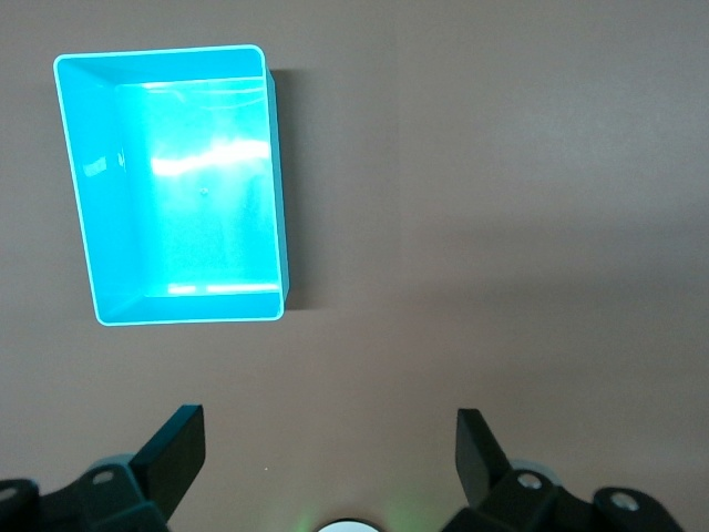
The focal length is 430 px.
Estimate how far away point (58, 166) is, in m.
0.599
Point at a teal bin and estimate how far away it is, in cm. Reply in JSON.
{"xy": [171, 130], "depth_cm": 58.8}
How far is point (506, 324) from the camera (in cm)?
63.9
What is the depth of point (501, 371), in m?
0.654
